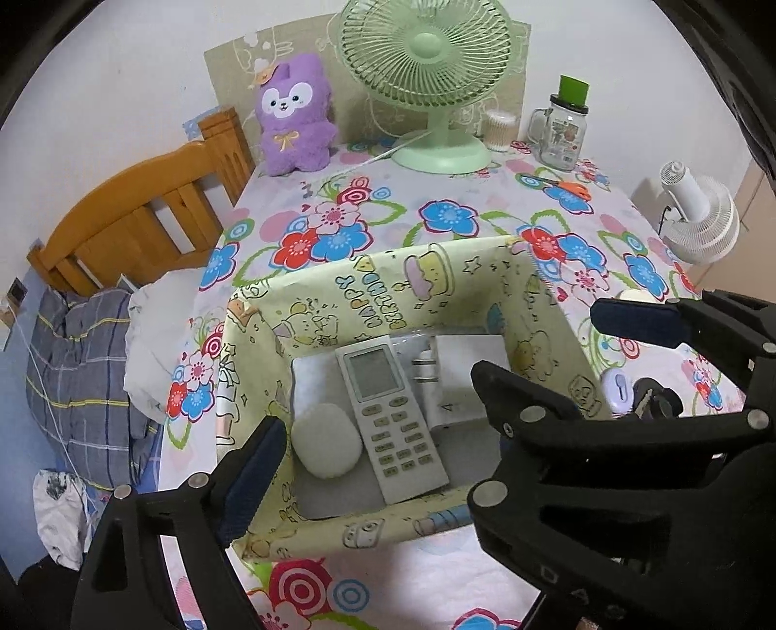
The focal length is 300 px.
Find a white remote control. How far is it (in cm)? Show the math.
Position in the image: (388, 412)
Edge pixels: (359, 429), (420, 408)
Apparent size = √((420 − 359)² + (429 − 408)²) = 65 px
Physical size ≈ 4.3 cm
Depth = focal length × physical size ÷ apparent size = 300 × 4.3 ÷ 65 = 19.8 cm
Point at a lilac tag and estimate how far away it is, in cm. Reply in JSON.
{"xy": [618, 391], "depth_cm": 20.6}
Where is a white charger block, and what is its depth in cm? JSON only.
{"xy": [461, 383], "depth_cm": 16.8}
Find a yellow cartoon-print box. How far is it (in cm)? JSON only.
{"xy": [369, 301], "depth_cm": 19.9}
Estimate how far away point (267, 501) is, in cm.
13.4
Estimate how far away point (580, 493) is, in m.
0.046
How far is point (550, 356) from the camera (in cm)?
15.7
